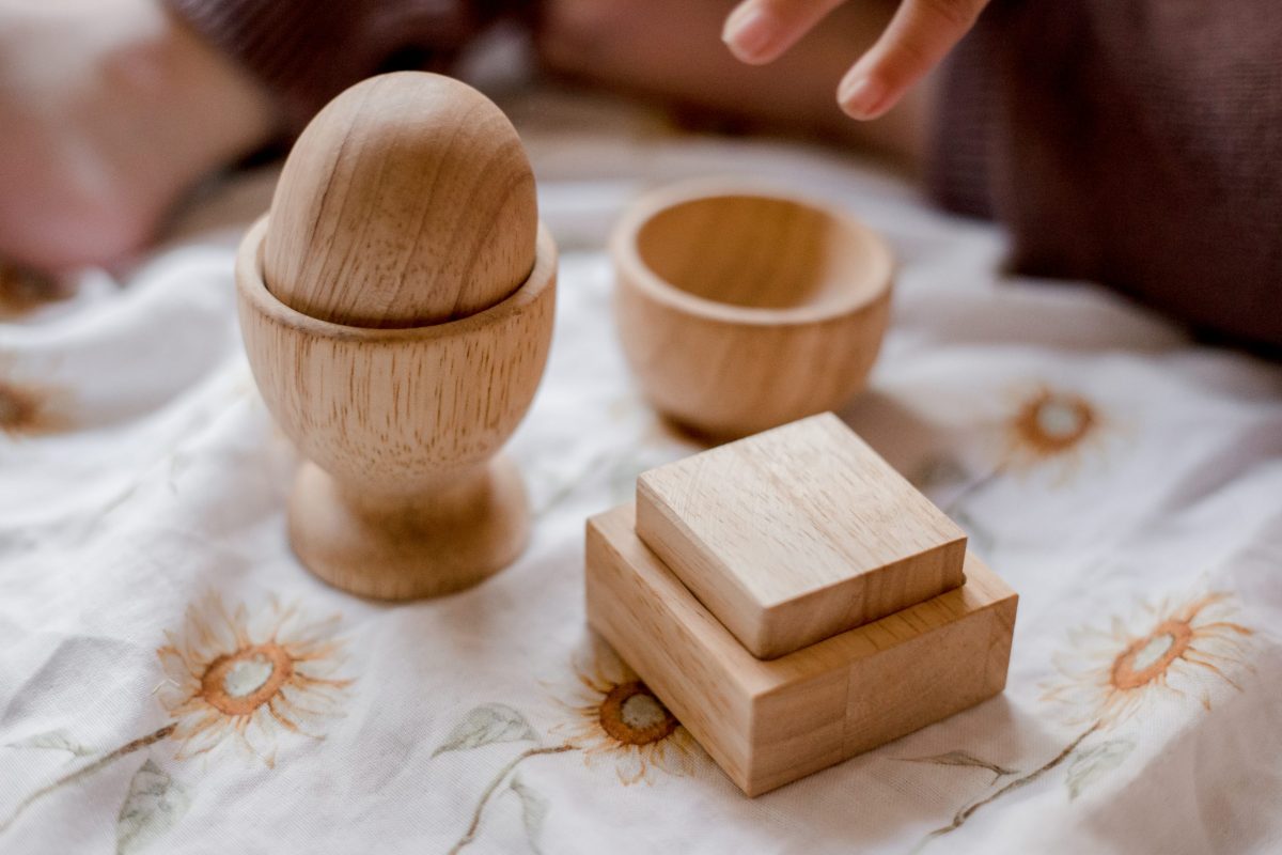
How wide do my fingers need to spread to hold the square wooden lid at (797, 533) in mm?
45 mm
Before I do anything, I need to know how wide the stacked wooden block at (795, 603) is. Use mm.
72 mm
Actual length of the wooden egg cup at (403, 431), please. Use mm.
79 mm
